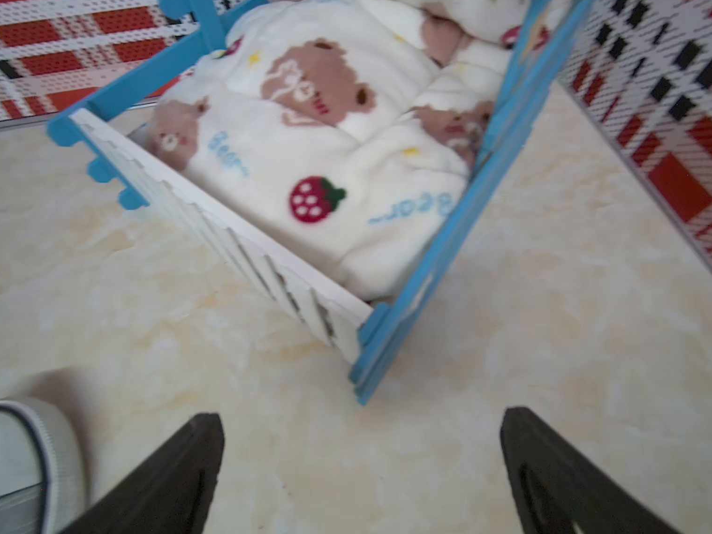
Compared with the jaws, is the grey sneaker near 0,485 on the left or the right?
Left.
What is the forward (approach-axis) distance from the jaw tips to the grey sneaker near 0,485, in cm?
4.2 centimetres.
